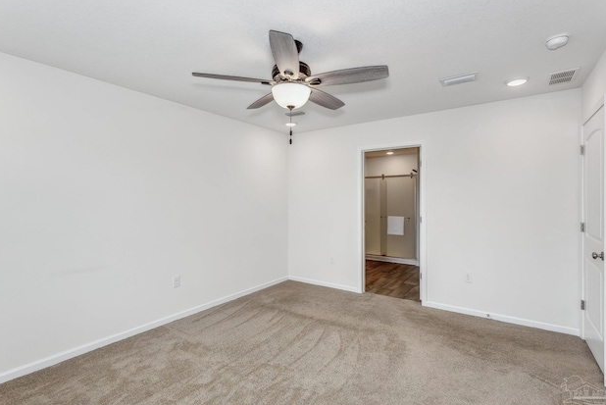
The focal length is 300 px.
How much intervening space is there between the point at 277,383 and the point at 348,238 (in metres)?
2.58

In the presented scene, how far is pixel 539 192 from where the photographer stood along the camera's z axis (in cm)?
319

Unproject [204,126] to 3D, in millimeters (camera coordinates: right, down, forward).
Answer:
(-1220, -947, 3721)

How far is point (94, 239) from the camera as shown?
2769 mm

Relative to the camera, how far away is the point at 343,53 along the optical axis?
225 centimetres

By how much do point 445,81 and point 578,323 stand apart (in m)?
2.73

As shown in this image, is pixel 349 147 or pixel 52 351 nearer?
pixel 52 351

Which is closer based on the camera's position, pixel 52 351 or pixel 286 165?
pixel 52 351

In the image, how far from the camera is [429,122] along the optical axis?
384cm

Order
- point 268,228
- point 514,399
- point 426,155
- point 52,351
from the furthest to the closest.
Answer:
point 268,228 > point 426,155 > point 52,351 > point 514,399

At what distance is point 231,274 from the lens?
411 centimetres

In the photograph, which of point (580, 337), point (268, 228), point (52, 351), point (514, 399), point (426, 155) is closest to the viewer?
point (514, 399)

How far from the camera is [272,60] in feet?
7.74

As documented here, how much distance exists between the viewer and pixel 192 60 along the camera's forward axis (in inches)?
93.2

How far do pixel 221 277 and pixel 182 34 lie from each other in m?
2.88

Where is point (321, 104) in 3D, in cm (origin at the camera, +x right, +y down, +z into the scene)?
(15, -83, 254)

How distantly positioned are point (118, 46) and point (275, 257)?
3.45 m

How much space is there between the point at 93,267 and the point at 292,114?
8.88 feet

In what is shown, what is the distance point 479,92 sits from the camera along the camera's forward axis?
310 centimetres

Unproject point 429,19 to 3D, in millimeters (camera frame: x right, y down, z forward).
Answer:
(773, -1125, 1843)

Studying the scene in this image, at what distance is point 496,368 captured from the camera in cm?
245

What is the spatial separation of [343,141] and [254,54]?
249cm
